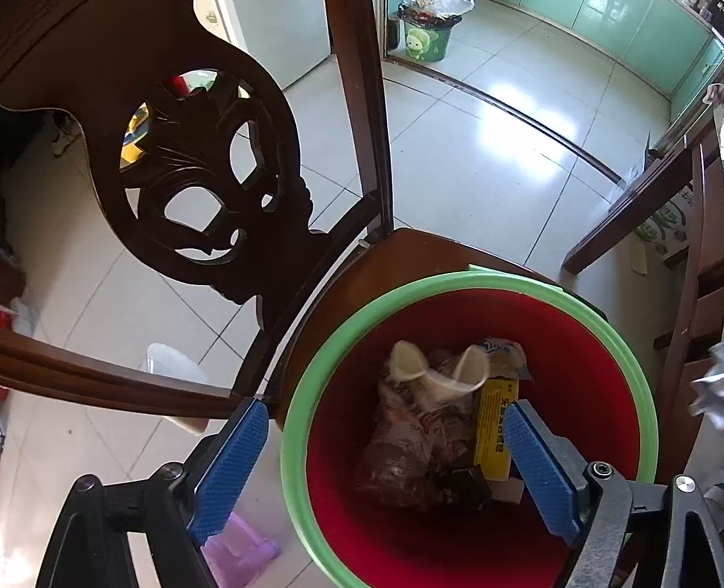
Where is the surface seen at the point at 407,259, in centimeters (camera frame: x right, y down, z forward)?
(6.7, -5.0, 48.5)

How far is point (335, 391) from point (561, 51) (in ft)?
7.489

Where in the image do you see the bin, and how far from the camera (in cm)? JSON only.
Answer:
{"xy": [302, 385], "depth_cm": 18.2}

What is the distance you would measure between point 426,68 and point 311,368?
5.056ft

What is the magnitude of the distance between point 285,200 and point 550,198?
1.031m

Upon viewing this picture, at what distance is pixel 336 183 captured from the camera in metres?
1.050

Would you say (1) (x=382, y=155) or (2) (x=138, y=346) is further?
(2) (x=138, y=346)

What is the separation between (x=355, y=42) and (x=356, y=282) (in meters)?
0.318

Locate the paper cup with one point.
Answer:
(469,372)

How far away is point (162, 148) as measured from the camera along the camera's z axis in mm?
170

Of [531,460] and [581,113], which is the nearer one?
[531,460]

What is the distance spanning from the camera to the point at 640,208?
549 mm

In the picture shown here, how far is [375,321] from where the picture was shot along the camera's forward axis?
19.8 centimetres

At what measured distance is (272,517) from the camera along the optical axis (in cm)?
73.4

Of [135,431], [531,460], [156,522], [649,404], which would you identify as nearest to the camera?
[156,522]

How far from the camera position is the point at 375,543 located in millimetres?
196

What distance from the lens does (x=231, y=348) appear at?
35.46 inches

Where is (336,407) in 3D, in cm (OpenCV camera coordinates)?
(-1.7, 7.4, 20.9)

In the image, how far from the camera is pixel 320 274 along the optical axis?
0.409m
